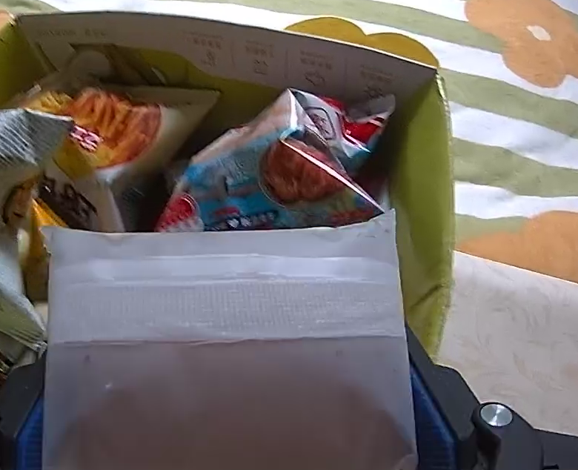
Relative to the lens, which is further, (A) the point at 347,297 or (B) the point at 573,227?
(B) the point at 573,227

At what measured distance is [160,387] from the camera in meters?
0.08

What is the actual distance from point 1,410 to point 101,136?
8.33 inches

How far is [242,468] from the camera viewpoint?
8.4 cm

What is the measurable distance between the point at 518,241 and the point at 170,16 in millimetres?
424

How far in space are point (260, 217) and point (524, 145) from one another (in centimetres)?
54.4

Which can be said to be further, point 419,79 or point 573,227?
point 573,227

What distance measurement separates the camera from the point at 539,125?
0.60 metres

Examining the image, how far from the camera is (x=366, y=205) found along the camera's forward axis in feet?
0.59

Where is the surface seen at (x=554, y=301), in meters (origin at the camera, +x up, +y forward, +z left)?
(-0.050, 0.287, -0.193)

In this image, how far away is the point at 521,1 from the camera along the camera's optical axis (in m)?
0.73

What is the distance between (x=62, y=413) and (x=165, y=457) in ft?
0.07

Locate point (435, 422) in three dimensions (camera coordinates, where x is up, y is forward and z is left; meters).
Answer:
(-0.038, 0.083, -0.030)

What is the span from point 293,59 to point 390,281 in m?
0.19

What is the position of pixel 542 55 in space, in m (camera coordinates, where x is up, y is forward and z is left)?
(0.302, 0.669, -0.459)

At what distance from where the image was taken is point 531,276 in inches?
11.83

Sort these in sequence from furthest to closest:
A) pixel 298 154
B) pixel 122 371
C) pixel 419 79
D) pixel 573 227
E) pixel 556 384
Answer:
1. pixel 573 227
2. pixel 556 384
3. pixel 419 79
4. pixel 298 154
5. pixel 122 371

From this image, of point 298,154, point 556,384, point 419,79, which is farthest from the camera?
point 556,384

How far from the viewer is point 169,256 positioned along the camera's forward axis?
9.7 cm

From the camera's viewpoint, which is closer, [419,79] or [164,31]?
[419,79]

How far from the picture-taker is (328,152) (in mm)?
205

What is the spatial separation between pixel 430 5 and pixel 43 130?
0.76 m

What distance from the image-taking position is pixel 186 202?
0.21 metres
